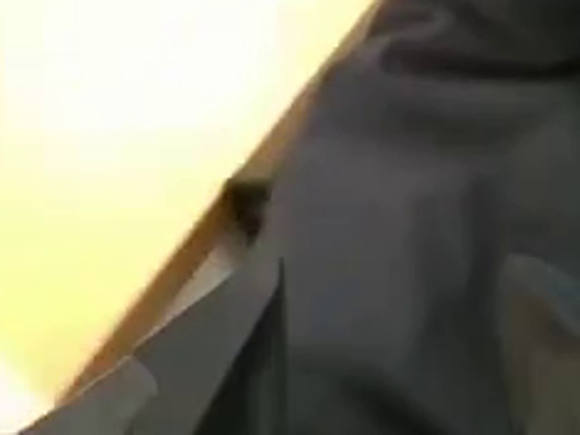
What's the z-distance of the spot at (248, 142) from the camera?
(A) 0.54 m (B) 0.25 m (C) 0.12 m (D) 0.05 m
A
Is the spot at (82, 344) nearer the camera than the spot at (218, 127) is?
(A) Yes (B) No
A
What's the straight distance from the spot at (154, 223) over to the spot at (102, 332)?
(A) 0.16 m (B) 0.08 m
B
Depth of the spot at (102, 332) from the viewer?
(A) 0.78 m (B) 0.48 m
B
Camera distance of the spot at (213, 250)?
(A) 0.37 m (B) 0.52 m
B
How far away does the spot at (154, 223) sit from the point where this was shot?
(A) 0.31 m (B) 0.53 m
B
